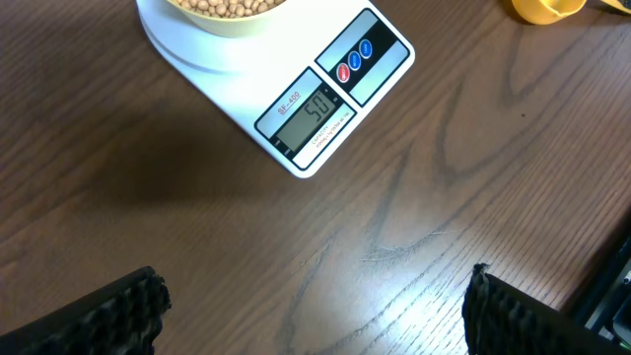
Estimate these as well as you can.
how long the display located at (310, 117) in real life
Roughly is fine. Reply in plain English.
At its longest, the display located at (310, 117) measures roughly 5 centimeters.

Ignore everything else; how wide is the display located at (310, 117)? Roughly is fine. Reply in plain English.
The display located at (310, 117) is approximately 2 centimeters in width.

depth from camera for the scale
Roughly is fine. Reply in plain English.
The camera's distance to the scale comes out to 26 centimeters.

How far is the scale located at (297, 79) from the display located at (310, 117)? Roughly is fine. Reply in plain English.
The 3D distance between the scale located at (297, 79) and the display located at (310, 117) comes to 3 centimeters.

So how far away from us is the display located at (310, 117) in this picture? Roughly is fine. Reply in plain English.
From the viewpoint of this photo, the display located at (310, 117) is 26 centimeters away.

